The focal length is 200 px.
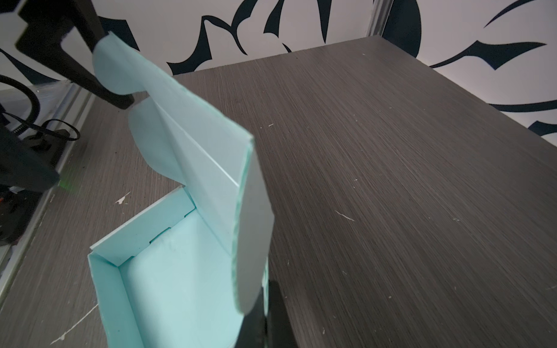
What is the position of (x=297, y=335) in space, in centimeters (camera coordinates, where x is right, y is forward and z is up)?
(1.6, 17.8, -13.3)

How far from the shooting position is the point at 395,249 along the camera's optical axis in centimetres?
22.4

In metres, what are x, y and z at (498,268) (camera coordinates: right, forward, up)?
(0.215, 0.214, -0.087)

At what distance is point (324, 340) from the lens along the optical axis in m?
0.176

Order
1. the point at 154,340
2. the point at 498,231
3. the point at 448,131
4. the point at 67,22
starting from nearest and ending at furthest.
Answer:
the point at 67,22
the point at 154,340
the point at 498,231
the point at 448,131

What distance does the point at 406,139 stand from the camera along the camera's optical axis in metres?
0.326

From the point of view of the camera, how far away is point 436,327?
0.184 m

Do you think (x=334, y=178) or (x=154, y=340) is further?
(x=334, y=178)

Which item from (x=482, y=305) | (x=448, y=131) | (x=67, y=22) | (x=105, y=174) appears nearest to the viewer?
(x=67, y=22)

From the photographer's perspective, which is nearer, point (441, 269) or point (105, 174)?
point (441, 269)

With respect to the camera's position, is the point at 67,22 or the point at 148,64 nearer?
the point at 148,64

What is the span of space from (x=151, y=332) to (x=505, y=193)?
0.419 meters

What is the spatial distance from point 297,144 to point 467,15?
0.421m

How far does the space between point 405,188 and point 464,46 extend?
0.362 metres

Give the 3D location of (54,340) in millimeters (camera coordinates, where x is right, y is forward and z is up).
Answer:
(-207, 171, -145)

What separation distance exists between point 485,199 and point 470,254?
81 mm

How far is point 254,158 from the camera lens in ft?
0.198

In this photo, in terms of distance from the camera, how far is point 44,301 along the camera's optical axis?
0.189 m

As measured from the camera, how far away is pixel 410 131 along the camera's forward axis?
33.7 cm

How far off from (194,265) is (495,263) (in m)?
0.306

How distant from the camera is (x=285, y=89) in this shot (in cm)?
41.7

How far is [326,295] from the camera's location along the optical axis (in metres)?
0.197

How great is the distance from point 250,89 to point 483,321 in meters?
0.438
